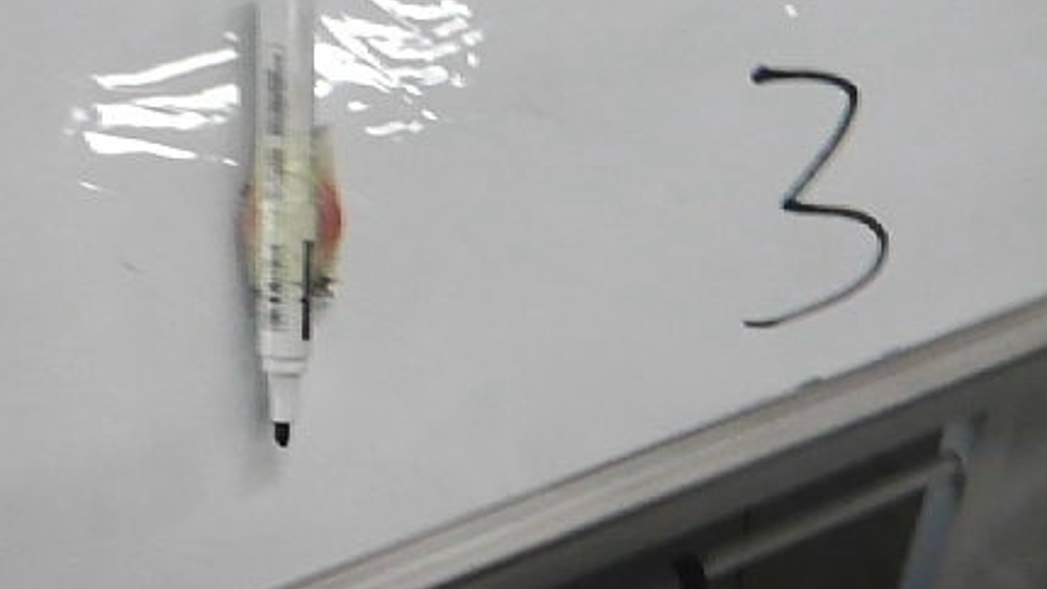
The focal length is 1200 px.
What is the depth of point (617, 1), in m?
0.371
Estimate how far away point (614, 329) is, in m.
0.387
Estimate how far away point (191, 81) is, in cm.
33.2
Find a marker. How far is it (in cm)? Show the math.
Location: (286, 234)
Edge pixels: (252, 188), (315, 188)
Size in pixels = 315 − 252 = 63 px
Real size ≈ 1.7 cm
Depth = focal length × real size / size in pixels = 1200 × 1.7 / 63 = 32.4 cm
